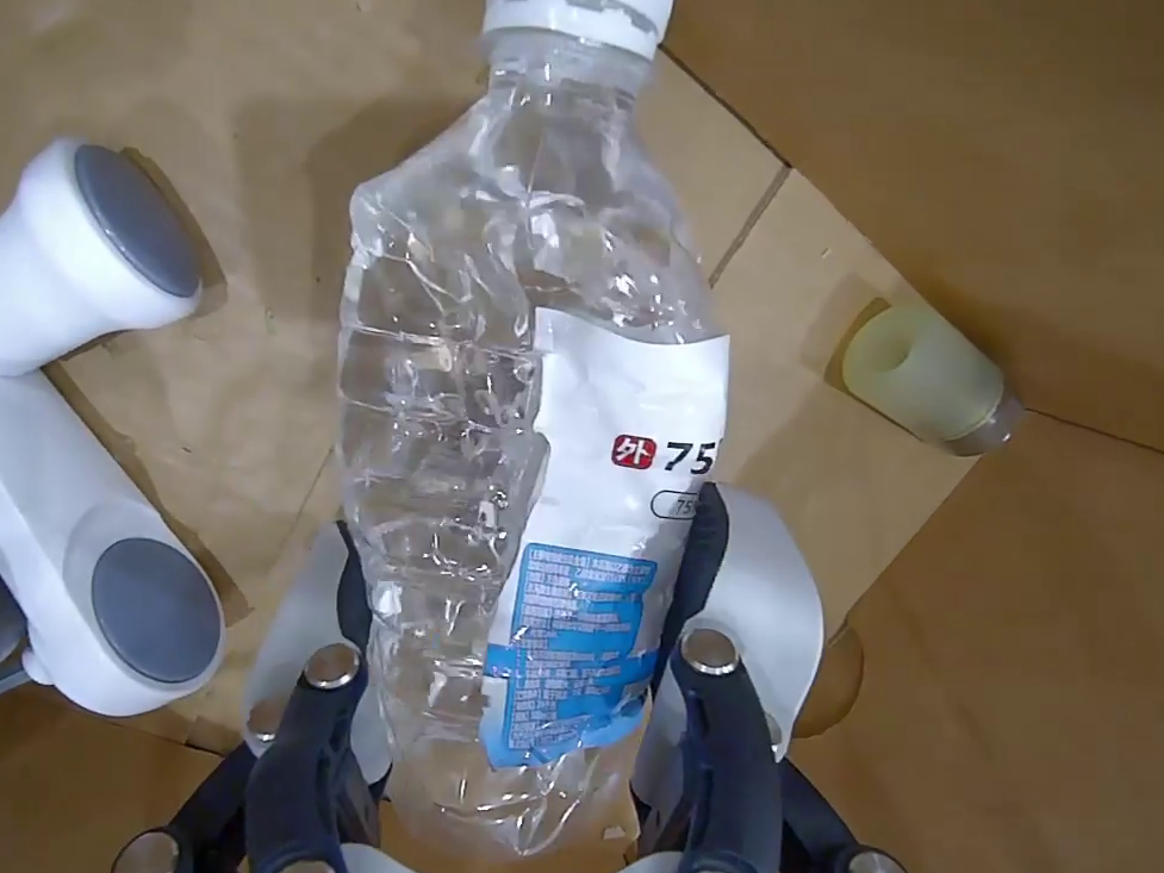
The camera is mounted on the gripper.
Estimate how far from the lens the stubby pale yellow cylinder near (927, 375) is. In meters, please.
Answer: 0.138m.
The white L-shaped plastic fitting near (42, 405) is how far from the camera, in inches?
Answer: 4.4in.
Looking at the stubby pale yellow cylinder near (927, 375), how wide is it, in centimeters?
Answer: 2.7cm.
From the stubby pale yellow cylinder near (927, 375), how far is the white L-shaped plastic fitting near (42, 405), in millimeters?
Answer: 199mm.
